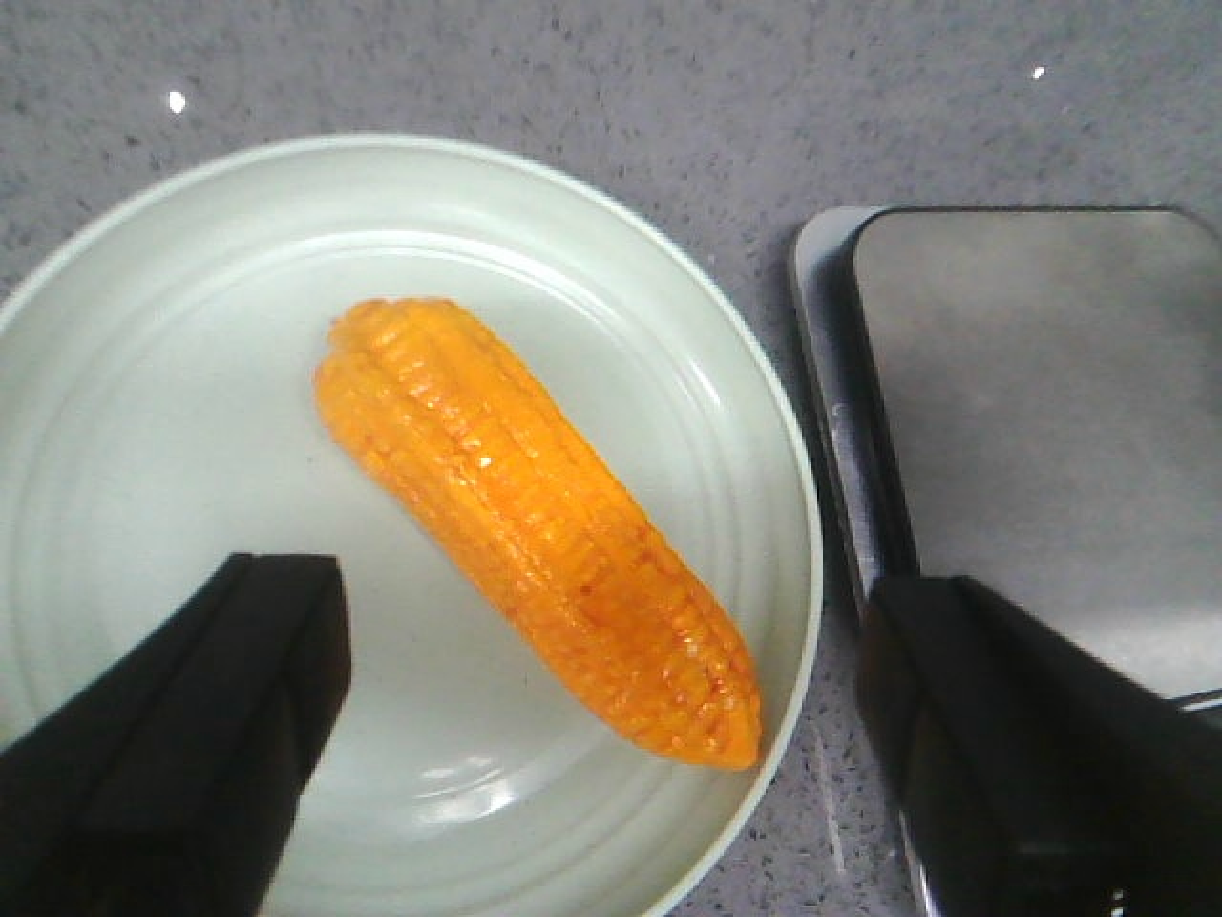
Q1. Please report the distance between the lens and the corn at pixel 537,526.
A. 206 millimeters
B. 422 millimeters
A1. A. 206 millimeters

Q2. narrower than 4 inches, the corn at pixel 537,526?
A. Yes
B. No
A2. A. Yes

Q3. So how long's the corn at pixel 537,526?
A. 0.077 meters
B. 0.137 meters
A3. B. 0.137 meters

